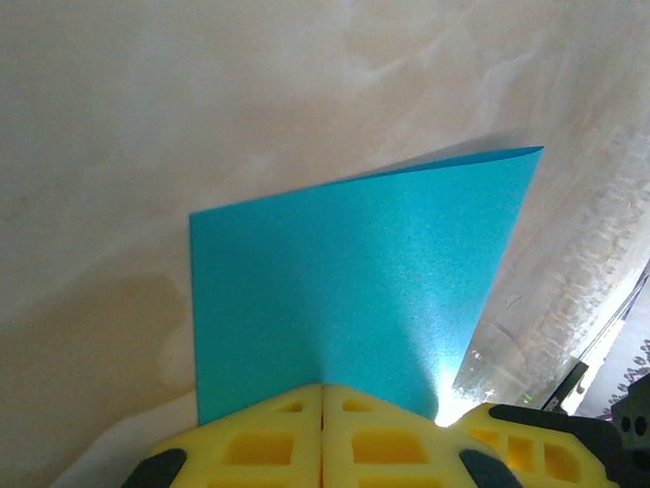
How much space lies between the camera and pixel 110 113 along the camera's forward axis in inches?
1.65

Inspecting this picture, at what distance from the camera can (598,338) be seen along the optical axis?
0.491 m

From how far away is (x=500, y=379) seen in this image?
0.221 m

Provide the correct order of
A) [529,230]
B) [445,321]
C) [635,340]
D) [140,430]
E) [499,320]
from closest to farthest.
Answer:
[140,430] < [445,321] < [529,230] < [499,320] < [635,340]

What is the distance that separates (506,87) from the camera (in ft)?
0.312

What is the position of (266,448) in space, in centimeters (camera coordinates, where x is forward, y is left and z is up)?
(7.2, 1.0, -3.5)

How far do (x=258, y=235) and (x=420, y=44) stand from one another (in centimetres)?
4.1

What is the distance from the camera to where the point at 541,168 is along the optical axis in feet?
0.432

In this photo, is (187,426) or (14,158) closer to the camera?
(14,158)

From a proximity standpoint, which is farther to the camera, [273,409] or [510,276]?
[510,276]

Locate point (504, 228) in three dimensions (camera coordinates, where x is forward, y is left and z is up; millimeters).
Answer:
(123, -51, 4)

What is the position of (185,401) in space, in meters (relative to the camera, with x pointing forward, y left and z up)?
(0.067, 0.022, -0.025)

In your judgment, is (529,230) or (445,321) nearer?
(445,321)

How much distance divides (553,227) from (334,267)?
127mm

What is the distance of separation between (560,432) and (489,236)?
0.248 ft

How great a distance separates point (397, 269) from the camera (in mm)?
92

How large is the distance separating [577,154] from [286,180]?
5.14 inches

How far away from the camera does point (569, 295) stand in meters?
0.255

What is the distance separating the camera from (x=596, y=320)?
403 mm

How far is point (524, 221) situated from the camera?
0.142m

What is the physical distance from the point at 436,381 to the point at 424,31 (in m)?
0.111

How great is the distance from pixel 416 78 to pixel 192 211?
1.74 inches

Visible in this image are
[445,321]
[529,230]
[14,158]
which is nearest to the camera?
[14,158]
